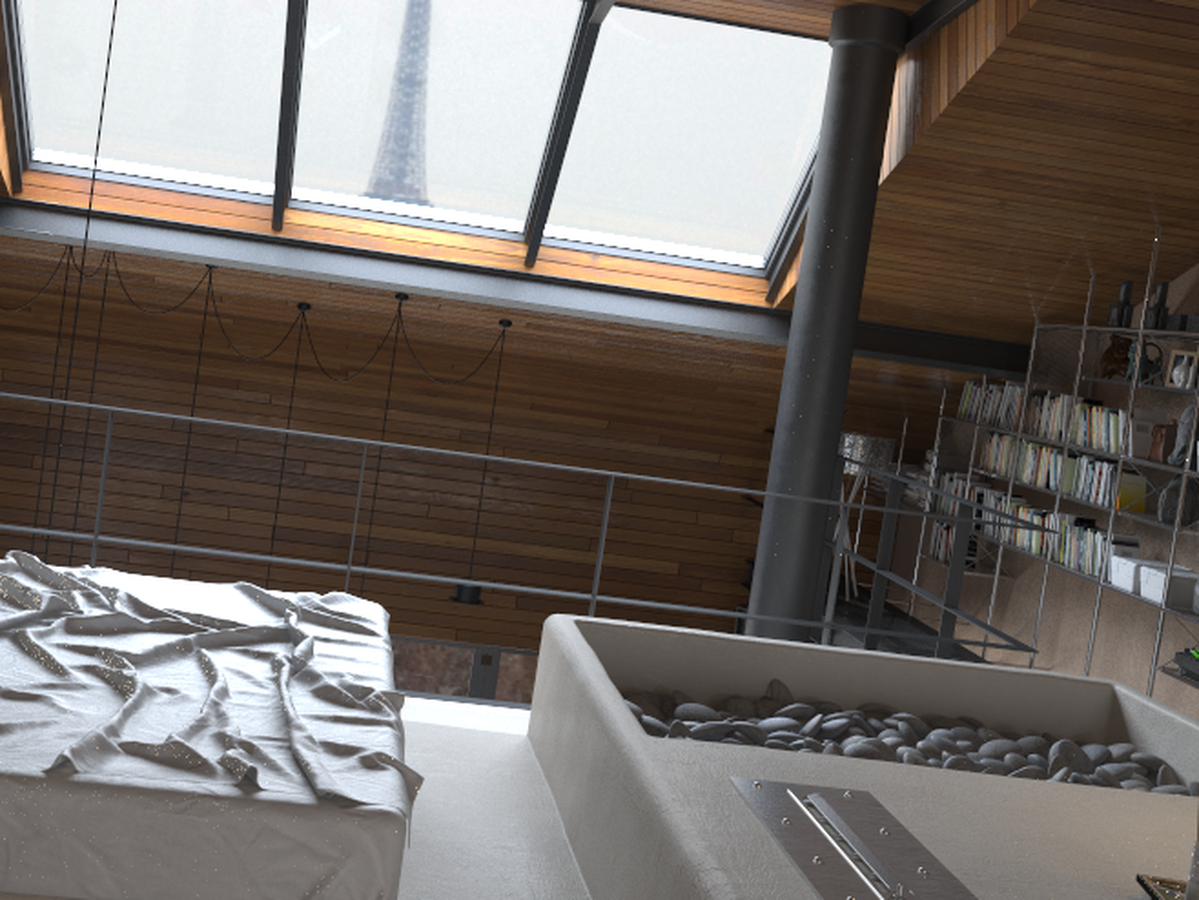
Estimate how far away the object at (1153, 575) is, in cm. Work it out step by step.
Opposite edges: (1108, 564), (1195, 582)
True span ≈ 39.4 cm
Apparent span = sqrt((1195 - 1108)^2 + (582 - 564)^2) = 89 px
Focal length ≈ 1620 px
Distance from the camera = focal length * true span / apparent span = 1620 * 39.4 / 89 = 717.2 cm
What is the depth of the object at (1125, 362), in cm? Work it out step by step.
Opposite edges: (1098, 361), (1162, 361)
True span ≈ 30.3 cm
Apparent span = 1162 - 1098 = 64 px
Distance from the camera = focal length * true span / apparent span = 1620 * 30.3 / 64 = 767.0 cm
